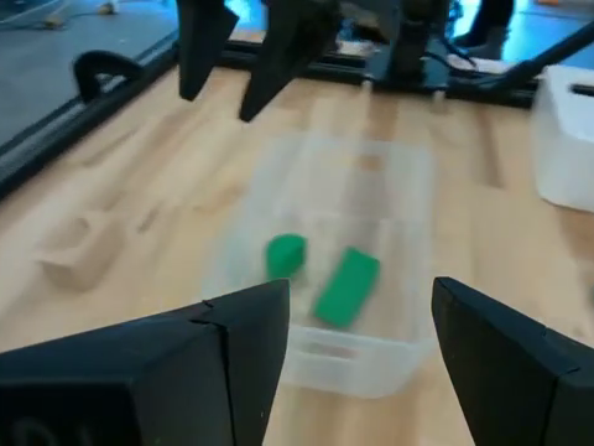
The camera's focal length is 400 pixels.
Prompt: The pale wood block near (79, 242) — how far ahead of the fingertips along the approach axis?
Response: 19.7 cm

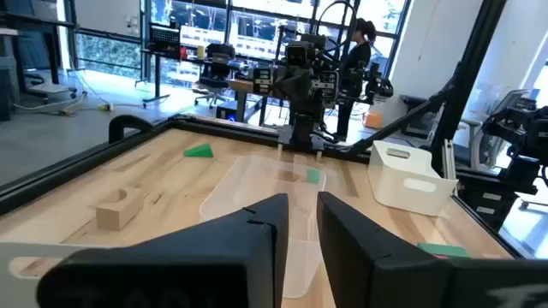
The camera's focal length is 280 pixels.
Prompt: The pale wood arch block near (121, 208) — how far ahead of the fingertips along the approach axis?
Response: 21.1 cm

